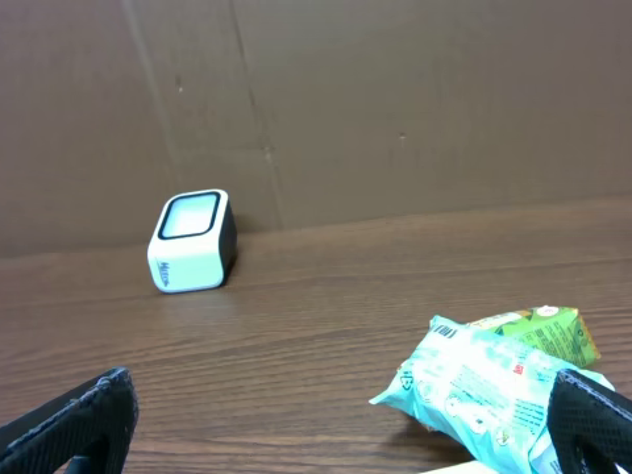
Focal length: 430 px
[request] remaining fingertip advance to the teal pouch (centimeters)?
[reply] 12.4cm
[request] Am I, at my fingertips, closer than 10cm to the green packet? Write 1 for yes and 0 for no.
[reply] 0
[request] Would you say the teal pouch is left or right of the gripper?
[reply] Right
